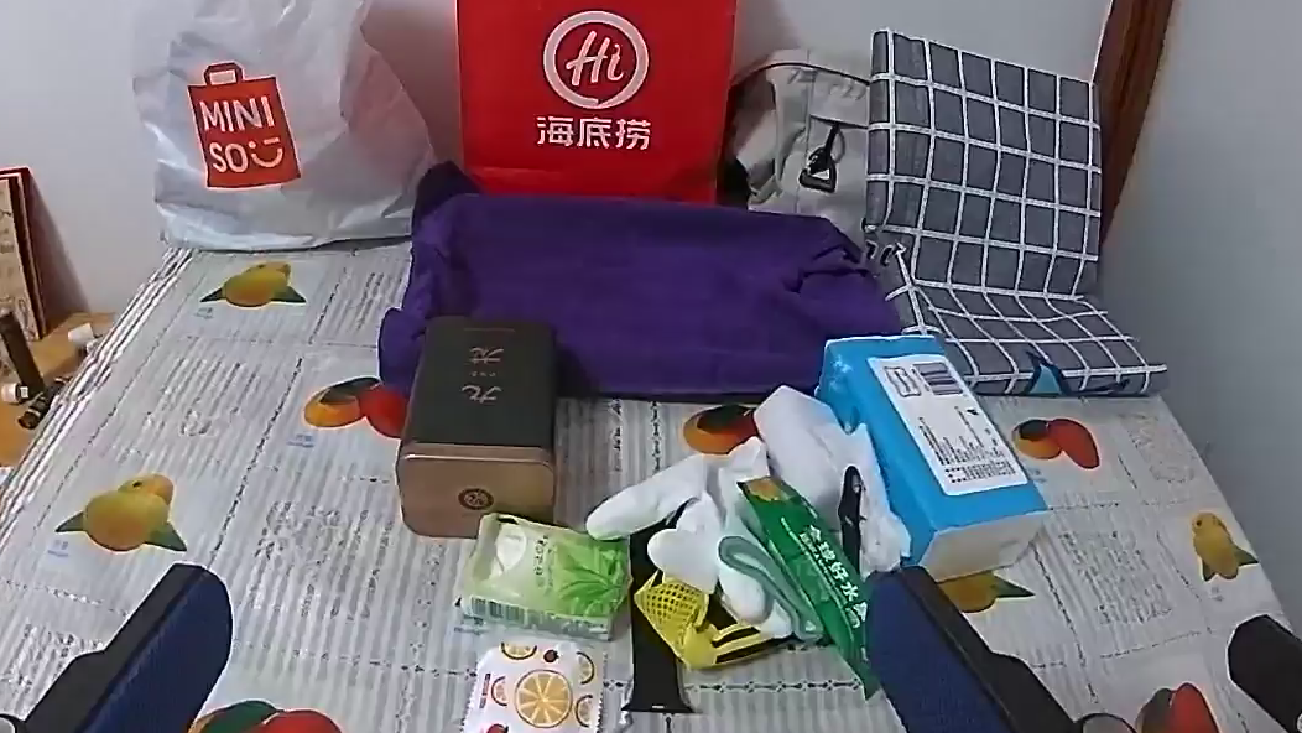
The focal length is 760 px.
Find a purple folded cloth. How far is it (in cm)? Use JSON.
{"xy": [623, 289], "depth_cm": 59.6}
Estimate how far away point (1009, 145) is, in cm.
57.2
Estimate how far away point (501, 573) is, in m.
0.357
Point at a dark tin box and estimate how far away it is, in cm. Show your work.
Location: (478, 424)
Edges: (403, 427), (555, 429)
Size in pixels = sqrt((555 - 403)^2 + (429 - 427)^2) = 152 px
Actual size ≈ 7.8 cm
Distance from the camera = focal length * actual size / size in pixels = 760 * 7.8 / 152 = 39.0 cm
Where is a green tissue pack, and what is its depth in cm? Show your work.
Location: (552, 580)
Edges: (466, 563), (626, 600)
Size in pixels = sqrt((626 - 466)^2 + (600 - 563)^2) = 164 px
Actual size ≈ 8.0 cm
Distance from the camera = focal length * actual size / size in pixels = 760 * 8.0 / 164 = 37.1 cm
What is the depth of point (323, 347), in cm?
53.1
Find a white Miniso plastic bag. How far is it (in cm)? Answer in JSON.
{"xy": [267, 77], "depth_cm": 50.2}
